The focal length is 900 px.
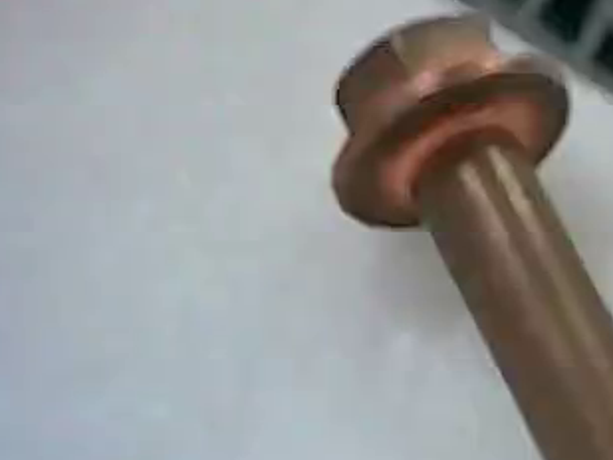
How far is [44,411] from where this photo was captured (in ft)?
0.639

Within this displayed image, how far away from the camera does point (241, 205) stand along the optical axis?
0.548 ft

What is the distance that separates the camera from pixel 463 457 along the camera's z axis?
0.627ft

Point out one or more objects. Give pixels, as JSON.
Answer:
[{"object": "bolt", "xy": [552, 357]}]

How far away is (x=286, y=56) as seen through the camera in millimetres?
153

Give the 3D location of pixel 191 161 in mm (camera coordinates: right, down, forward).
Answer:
(-20, -12, 164)

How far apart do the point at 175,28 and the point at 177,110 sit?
0.55 inches

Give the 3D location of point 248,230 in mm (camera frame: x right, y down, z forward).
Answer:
(-11, 0, 169)

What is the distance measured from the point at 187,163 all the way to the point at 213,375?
4.7cm

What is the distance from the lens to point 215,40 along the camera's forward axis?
0.153 metres

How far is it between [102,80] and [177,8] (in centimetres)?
1.9

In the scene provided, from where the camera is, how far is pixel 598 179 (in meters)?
0.158

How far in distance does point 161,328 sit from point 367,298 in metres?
0.041

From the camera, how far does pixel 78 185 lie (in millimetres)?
168

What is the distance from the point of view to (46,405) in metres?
0.194
